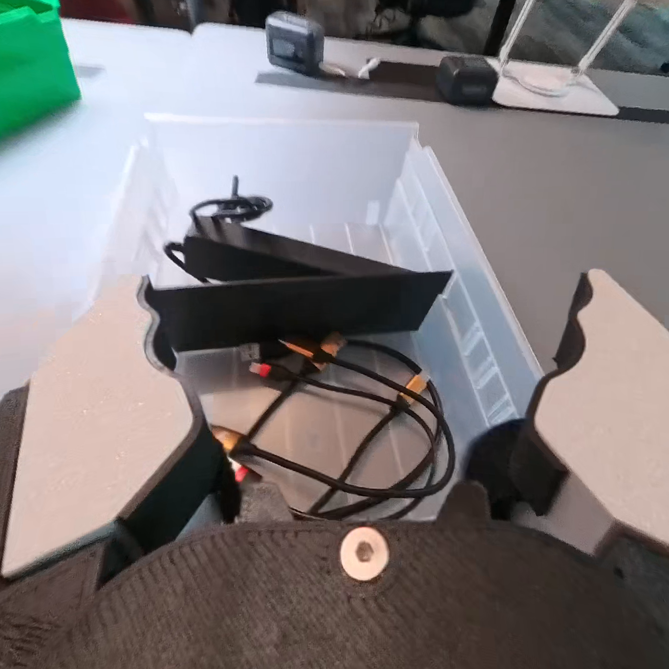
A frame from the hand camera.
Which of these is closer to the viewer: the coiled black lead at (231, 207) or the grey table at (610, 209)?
the coiled black lead
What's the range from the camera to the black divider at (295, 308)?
26.9 cm
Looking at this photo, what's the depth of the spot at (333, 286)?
25.3 cm
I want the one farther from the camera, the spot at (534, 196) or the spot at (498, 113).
the spot at (498, 113)
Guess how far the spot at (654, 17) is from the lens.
311.0 cm
